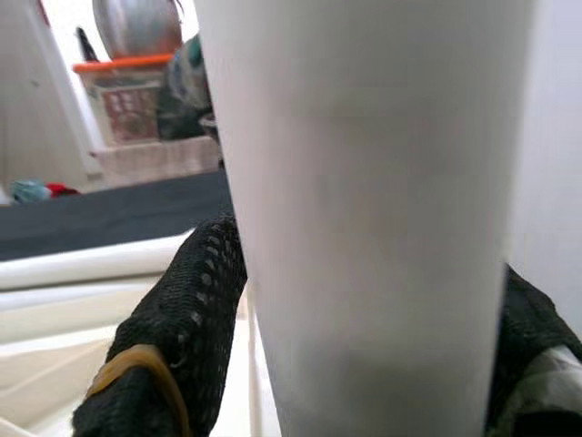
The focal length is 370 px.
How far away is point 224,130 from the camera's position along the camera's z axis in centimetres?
6.1

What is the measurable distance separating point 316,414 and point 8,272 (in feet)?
1.351

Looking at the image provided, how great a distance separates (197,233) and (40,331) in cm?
31.4

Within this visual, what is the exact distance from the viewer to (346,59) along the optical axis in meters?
0.046

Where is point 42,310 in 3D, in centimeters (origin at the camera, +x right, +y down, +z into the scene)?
(-21.6, 8.5, 31.7)

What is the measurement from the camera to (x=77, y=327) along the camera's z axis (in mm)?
310

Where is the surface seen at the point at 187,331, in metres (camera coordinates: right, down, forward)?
(-0.017, 0.019, 0.059)

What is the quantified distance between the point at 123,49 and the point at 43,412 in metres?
1.049

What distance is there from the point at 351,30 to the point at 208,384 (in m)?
0.058

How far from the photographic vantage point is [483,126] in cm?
4.9

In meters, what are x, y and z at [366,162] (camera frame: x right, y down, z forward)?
(0.010, -0.007, 0.050)

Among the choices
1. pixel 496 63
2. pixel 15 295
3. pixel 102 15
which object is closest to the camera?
pixel 496 63

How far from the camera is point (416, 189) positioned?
5.1cm

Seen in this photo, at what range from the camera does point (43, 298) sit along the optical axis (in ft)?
1.101

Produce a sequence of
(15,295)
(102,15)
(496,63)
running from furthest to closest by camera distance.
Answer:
(102,15)
(15,295)
(496,63)

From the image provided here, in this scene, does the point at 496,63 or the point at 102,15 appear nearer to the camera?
the point at 496,63

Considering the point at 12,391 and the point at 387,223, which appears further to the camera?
the point at 12,391

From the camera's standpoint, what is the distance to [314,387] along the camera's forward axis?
61 millimetres

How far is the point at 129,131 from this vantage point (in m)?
1.092

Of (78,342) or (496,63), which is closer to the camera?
(496,63)

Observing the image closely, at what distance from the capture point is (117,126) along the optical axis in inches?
42.66

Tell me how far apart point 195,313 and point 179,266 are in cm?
1.1

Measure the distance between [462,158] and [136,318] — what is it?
0.183 feet
